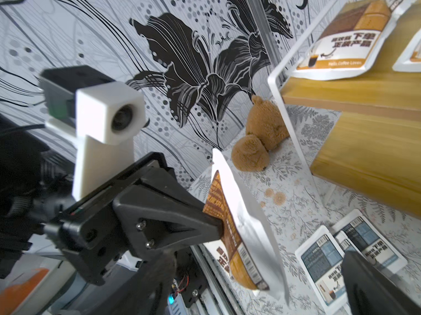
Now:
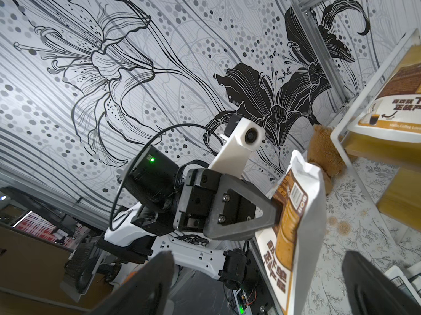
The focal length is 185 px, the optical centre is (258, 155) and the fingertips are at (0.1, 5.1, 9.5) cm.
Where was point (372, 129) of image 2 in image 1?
[311, 71]
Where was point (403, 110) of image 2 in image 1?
[342, 47]
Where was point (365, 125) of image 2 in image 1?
[304, 68]
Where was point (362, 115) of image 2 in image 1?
[301, 60]
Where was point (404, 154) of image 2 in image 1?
[340, 95]
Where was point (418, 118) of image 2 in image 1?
[356, 53]
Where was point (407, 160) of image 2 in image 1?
[343, 100]
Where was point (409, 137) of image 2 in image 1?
[347, 73]
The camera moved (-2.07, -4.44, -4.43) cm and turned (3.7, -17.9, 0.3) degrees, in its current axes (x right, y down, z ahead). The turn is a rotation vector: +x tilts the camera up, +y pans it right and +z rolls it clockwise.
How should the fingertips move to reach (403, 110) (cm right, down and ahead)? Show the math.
In image 1: (342, 47)
Lens distortion: small
With the camera's turn undone = (342, 47) rotated by (-3.7, 17.9, -0.3) degrees = (420, 40)
Parallax in y = 40 - 110 = -70 px
Pixels from centre = 40 - 155 = -115 px
Depth = (focal length · move down - pixels from centre · move ahead) / parallax = (185 · (-4.44) - (-115) · (-4.43)) / (-70) = (-821.4 - 509.45) / (-70) = -1330.85 / (-70) = 19.0 cm
Right of the camera ≈ 14.9 cm
Down from the camera ≈ -4.3 cm
From the fingertips = (right, down, depth) - fingertips = (14.9, -4.3, 19.0) - (0.1, 5.1, 9.5) = (14.8, -9.4, 9.5) cm
Is that point where the fingertips would close? no
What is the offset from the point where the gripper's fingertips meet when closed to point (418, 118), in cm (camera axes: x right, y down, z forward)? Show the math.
In image 1: (356, 53)
Lens distortion: small
With the camera's turn undone = (356, 53) rotated by (-3.7, 17.9, -0.3) degrees = (441, 44)
Parallax in y = 44 - 118 = -74 px
Pixels from centre = 44 - 155 = -111 px
Depth = (focal length · move down - pixels from centre · move ahead) / parallax = (185 · (-4.44) - (-111) · (-4.43)) / (-74) = (-821.4 - 491.73) / (-74) = -1313.13 / (-74) = 17.7 cm
Right of the camera ≈ 15.4 cm
Down from the camera ≈ -3.3 cm
From the fingertips = (right, down, depth) - fingertips = (15.4, -3.3, 17.7) - (0.1, 5.1, 9.5) = (15.3, -8.4, 8.2) cm
Is that point where the fingertips would close? no
